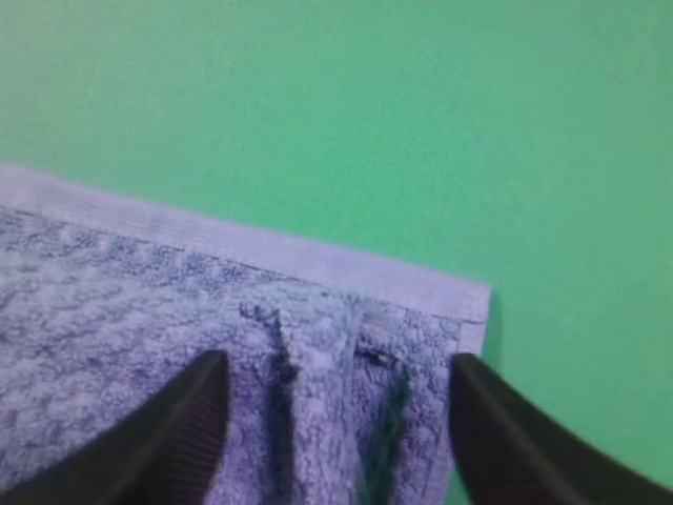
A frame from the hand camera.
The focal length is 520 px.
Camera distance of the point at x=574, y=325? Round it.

7 in

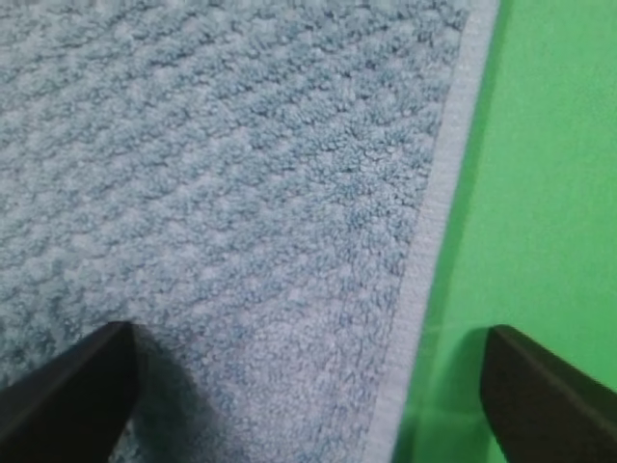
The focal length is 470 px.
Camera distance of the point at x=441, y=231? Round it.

5 in

